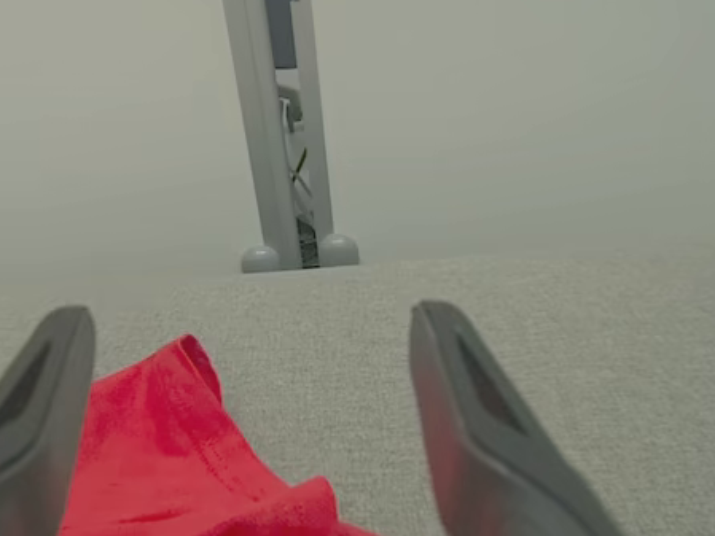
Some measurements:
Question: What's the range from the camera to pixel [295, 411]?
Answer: approximately 33.8 cm

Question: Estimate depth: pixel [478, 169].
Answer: approximately 73.5 cm

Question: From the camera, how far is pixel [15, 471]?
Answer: approximately 7.2 cm

